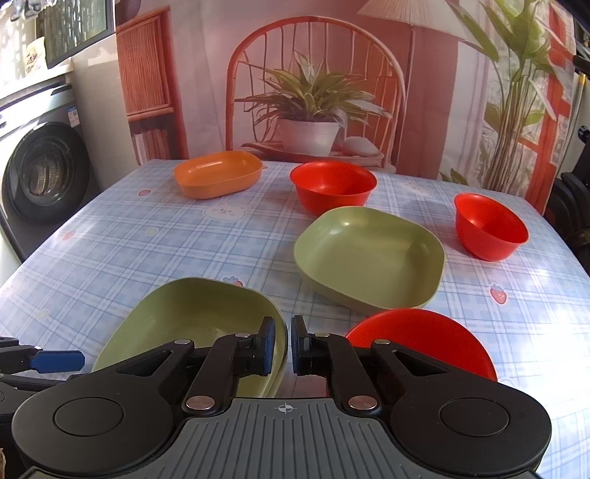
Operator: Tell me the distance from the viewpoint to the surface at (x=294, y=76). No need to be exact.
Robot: Roughly 0.51m from the viewpoint.
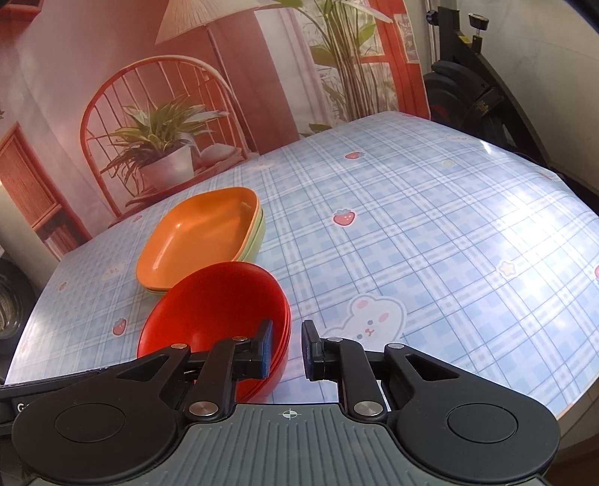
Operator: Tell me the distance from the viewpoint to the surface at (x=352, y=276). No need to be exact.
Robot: Roughly 0.24m from the viewpoint.
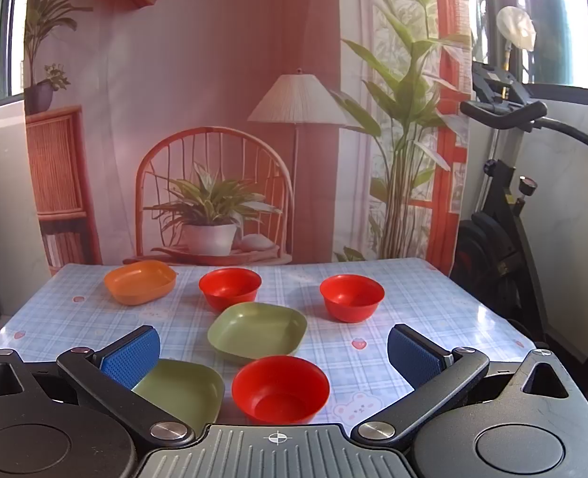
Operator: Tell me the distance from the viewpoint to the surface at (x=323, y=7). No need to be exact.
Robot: Roughly 0.72m from the viewpoint.
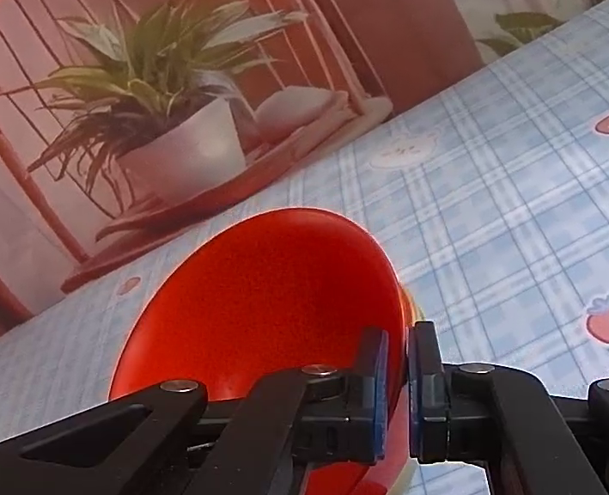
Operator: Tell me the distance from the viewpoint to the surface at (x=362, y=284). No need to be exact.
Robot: Roughly 0.17m from the viewpoint.
